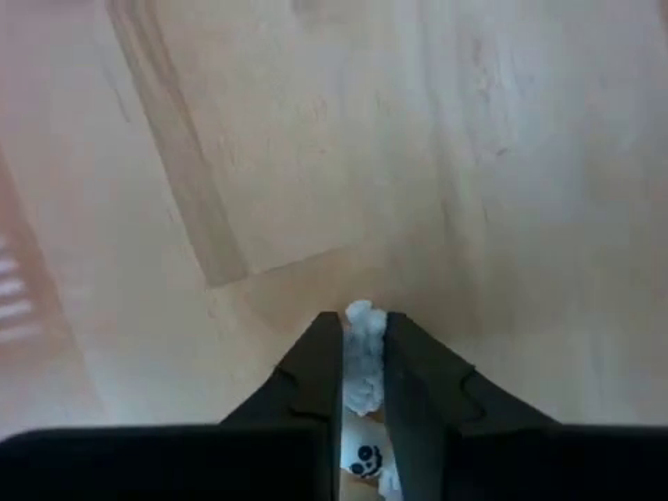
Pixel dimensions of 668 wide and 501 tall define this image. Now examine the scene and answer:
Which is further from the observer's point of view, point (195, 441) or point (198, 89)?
point (198, 89)

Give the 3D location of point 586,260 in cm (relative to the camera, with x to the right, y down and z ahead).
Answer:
(5.6, 0.2, 10.2)

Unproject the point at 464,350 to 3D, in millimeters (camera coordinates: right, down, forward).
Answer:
(31, 24, 109)

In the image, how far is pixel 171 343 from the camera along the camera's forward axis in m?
0.120

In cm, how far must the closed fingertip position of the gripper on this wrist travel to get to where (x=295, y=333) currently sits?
1.7

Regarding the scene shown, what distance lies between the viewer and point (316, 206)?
0.109m

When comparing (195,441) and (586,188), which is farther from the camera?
(586,188)

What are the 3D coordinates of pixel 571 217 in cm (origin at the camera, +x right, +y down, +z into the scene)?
(5.3, -0.7, 10.1)

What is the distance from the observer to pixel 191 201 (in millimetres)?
113

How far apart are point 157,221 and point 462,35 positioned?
85 mm

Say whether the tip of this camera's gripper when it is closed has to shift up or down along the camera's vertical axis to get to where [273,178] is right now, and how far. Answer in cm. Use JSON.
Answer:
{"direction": "up", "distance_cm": 3.7}

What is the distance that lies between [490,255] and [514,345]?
22 mm

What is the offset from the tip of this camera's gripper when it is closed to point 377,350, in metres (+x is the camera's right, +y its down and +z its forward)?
(0.003, 0.002, -0.008)

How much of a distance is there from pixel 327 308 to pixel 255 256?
0.073ft

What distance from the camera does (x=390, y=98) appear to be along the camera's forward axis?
10.3cm

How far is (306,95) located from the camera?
0.105 meters

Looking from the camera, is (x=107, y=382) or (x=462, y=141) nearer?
(x=462, y=141)

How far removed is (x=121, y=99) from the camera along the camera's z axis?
0.368 feet

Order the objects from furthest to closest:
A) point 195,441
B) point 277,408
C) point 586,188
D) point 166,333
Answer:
point 166,333 > point 586,188 > point 277,408 > point 195,441

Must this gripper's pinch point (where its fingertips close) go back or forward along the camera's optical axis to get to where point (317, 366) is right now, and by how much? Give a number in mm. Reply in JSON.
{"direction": "back", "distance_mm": 34}

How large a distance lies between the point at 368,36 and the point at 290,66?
0.019m

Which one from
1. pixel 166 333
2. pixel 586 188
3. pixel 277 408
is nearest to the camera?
pixel 277 408

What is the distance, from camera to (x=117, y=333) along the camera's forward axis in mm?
122

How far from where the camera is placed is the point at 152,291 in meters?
0.119

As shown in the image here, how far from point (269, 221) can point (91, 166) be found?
0.050m

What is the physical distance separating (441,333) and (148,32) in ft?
0.335

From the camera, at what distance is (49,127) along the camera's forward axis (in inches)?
4.57
